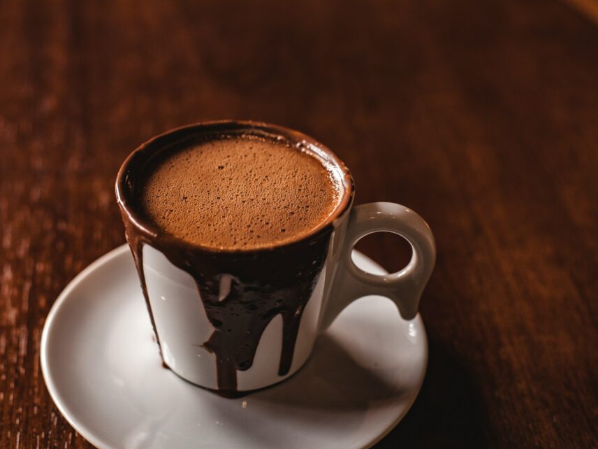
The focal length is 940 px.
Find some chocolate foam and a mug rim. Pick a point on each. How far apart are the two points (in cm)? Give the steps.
Chocolate foam: at (237, 191), depth ≈ 31.3 cm
Mug rim: at (231, 128), depth ≈ 34.3 cm
Difference in the image plane ≈ 2.5 cm
Depth difference = 34.3 − 31.3 = 3.0 cm
Total distance = √(difference in the image plane² + depth difference²) = √(2.5² + 3.0²) = 3.9 cm
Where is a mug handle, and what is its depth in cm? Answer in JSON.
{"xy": [390, 283], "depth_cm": 33.3}
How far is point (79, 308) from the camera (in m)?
0.36
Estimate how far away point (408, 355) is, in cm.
33.8
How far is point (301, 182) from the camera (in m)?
0.32
